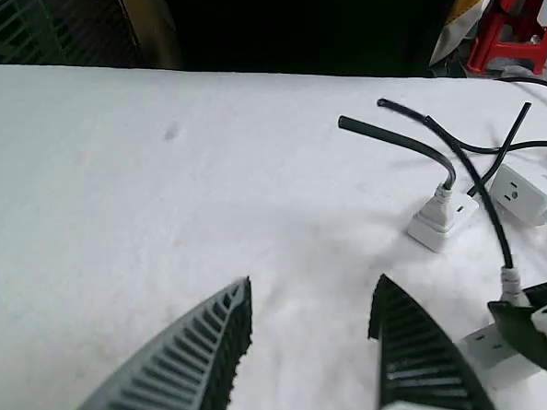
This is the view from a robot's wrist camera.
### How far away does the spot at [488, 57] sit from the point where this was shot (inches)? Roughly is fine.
Its depth is about 46 inches.

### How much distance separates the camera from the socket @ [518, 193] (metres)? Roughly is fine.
It's roughly 0.28 metres from the lens.

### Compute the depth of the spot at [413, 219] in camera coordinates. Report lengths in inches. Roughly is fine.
That's 11 inches.

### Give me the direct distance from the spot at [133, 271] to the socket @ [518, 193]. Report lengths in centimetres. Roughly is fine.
Roughly 25 centimetres in a straight line.

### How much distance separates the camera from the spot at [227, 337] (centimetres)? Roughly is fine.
Its depth is about 11 centimetres.

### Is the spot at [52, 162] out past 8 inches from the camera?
yep

